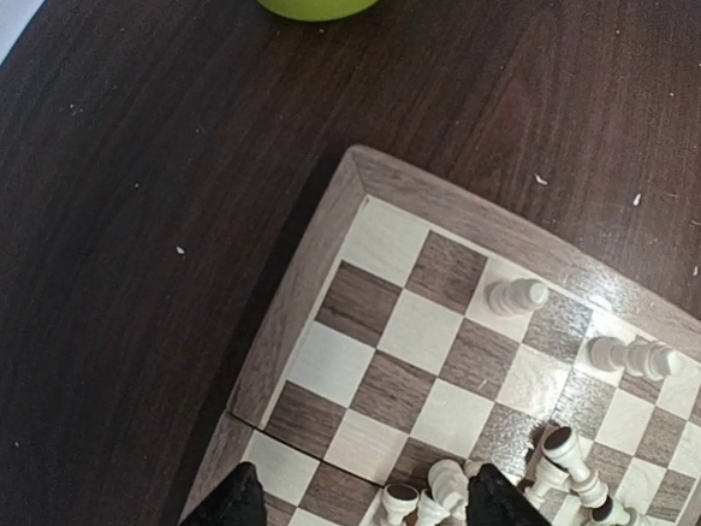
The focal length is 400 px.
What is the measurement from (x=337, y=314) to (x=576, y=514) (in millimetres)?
164

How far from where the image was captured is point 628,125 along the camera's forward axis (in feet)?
0.692

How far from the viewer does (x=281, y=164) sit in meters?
0.218

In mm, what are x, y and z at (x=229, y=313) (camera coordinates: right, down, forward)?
(-65, 27, 209)

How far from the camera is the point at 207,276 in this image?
212 mm

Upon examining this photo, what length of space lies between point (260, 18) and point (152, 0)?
4.03 inches

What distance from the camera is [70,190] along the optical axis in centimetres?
22.6

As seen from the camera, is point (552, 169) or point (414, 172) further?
point (552, 169)

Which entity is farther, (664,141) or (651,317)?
(664,141)

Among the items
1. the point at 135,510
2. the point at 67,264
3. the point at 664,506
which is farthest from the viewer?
the point at 67,264

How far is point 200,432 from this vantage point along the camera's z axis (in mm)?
201

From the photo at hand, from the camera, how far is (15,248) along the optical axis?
0.224m

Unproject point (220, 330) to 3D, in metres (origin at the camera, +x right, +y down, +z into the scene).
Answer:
(-0.070, 0.036, 0.208)

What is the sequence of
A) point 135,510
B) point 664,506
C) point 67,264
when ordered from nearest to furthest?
point 664,506
point 135,510
point 67,264

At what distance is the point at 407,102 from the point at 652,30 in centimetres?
22.2

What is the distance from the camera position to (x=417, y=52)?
224 mm

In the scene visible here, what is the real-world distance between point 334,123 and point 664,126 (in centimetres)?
22.4

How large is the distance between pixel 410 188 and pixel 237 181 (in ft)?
0.319

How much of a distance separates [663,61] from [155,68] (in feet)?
1.205

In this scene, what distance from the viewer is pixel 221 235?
21.5 cm

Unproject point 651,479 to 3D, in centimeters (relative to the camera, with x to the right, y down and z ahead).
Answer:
(16.5, 11.8, 15.8)

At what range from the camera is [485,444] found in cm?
16.8

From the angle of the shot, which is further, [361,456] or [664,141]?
[664,141]
